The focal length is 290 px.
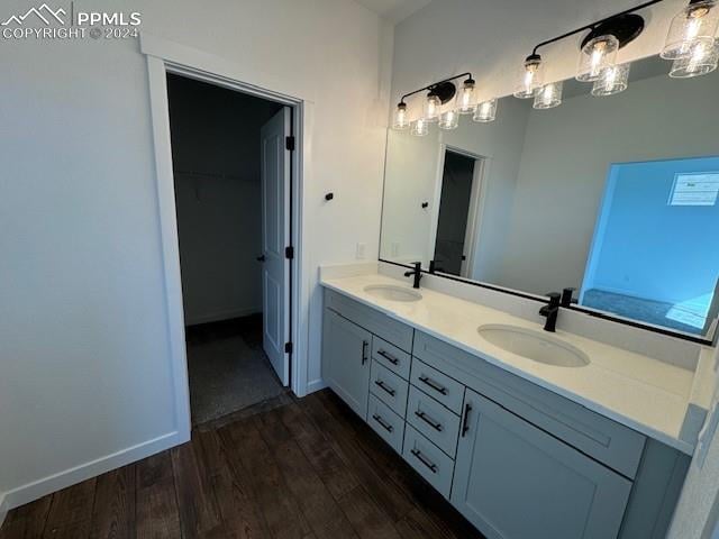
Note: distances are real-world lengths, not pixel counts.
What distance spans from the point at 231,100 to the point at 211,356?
265cm

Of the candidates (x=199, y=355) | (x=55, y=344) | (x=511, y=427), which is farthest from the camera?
(x=199, y=355)

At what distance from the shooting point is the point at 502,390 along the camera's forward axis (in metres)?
1.06

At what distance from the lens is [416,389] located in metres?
1.42

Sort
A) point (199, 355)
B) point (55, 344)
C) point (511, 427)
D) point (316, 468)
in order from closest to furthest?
point (511, 427) → point (55, 344) → point (316, 468) → point (199, 355)

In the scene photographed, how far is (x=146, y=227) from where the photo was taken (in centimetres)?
137

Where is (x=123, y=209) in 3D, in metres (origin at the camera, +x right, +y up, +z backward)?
(-1.07, 0.27, -1.30)

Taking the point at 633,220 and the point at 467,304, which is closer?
the point at 633,220

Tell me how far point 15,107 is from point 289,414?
1.96 meters

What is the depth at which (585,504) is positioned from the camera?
0.89 meters

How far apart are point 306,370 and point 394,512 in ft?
3.36

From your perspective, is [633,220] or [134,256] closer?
[633,220]

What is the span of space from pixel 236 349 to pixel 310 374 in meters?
0.97

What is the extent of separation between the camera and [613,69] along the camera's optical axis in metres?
1.13

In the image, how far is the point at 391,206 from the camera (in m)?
2.23

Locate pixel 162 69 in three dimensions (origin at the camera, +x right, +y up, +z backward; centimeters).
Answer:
(-89, 90, -129)

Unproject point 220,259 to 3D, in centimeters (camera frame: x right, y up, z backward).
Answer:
(-162, 11, -335)

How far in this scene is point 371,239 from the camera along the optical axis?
2242 mm

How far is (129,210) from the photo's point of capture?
132 centimetres

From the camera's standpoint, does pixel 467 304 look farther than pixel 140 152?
Yes

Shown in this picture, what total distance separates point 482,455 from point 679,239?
1.08 metres

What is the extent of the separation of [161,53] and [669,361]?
2407 mm

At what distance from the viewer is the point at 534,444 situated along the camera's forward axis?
99cm
